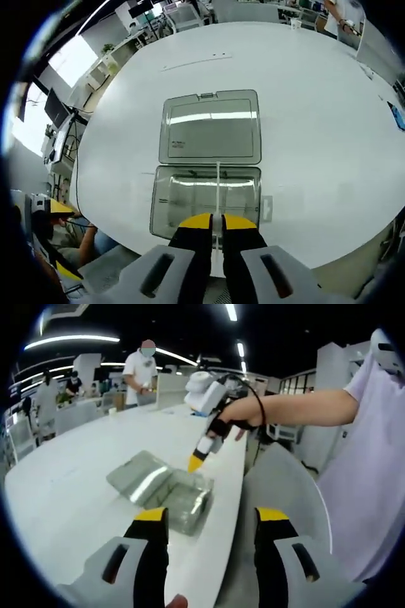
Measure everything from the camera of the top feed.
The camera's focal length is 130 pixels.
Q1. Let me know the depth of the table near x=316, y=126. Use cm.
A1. 21.6

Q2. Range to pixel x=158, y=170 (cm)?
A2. 20.4

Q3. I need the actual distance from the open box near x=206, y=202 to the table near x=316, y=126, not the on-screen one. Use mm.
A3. 272

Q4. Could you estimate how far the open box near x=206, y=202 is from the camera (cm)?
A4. 21.4

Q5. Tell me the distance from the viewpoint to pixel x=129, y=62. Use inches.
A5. 25.0

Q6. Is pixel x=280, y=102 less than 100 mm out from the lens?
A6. no

